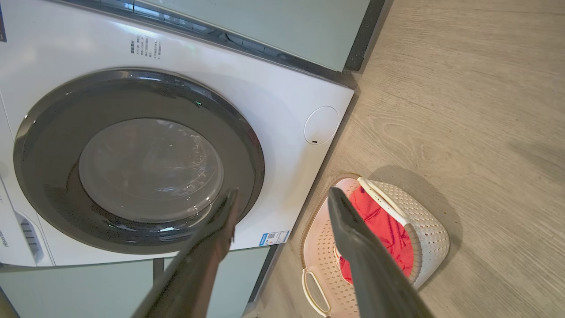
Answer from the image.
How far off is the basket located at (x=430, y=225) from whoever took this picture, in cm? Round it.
34 cm
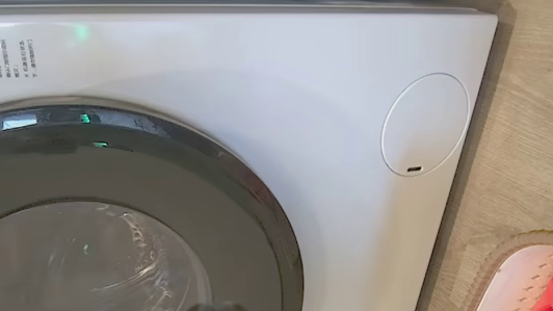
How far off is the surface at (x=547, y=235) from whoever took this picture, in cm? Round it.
38 cm
